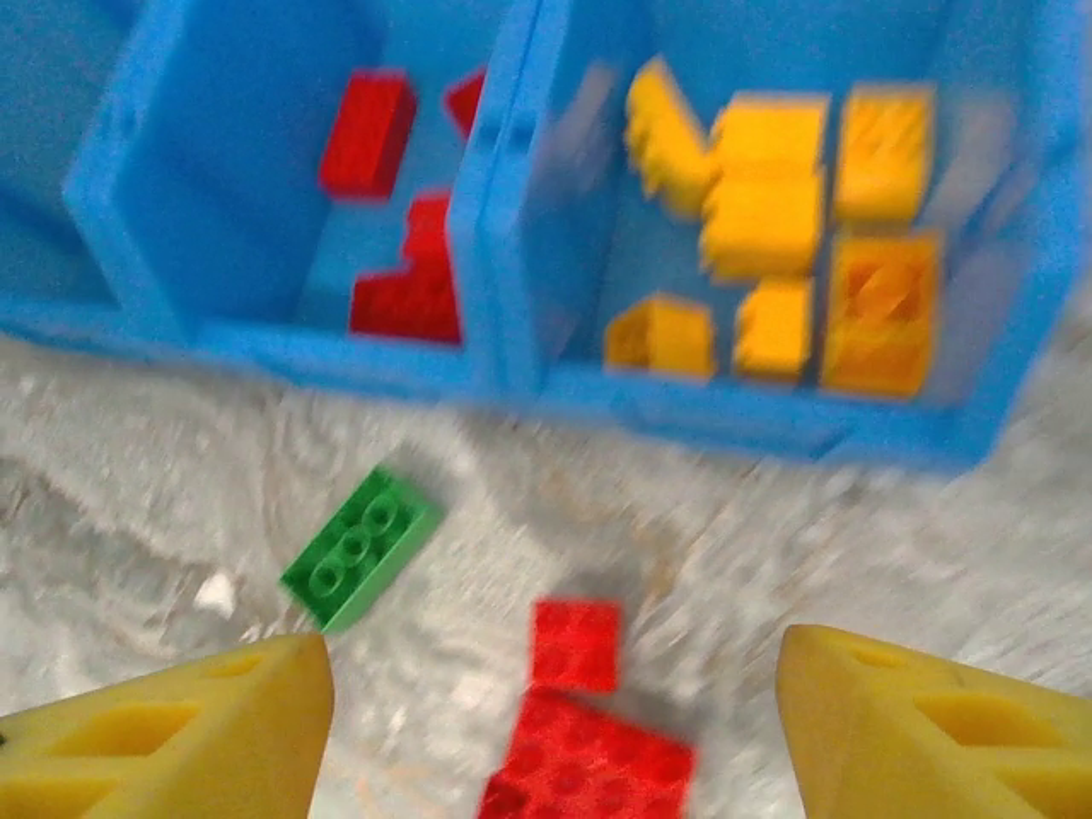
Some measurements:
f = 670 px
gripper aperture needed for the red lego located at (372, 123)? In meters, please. about 0.037 meters
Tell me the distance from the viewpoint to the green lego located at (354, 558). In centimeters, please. about 27.1 centimeters
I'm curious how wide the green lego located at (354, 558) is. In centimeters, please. about 3.5 centimeters
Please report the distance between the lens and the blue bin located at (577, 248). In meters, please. about 0.251 meters
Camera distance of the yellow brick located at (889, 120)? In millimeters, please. about 271 millimeters
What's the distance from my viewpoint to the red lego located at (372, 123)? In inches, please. about 13.2 inches
